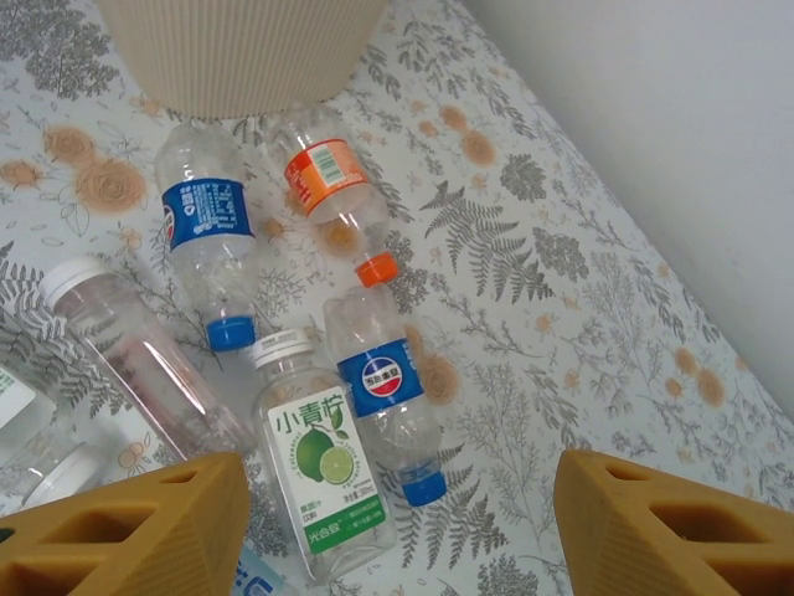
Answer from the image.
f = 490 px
Starting from the centre of the picture, which direction leads away from the bottle at column 200, row 167, right or left?
1. right
2. left
Answer: 1.
If someone wants the gripper to back off from the bottle at column 200, row 167, which way, left or right, should they move it in the camera's view?
1. left
2. right
Answer: 2.
